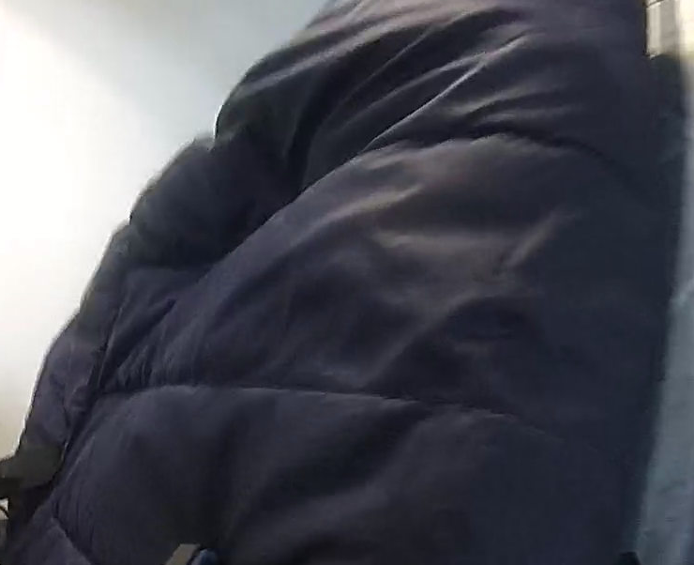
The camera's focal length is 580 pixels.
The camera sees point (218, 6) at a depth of six hundred ninety-four millimetres.
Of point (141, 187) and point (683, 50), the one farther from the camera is point (141, 187).
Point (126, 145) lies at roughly five hundred sixty-six millimetres from the camera.
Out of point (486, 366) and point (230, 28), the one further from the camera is point (230, 28).
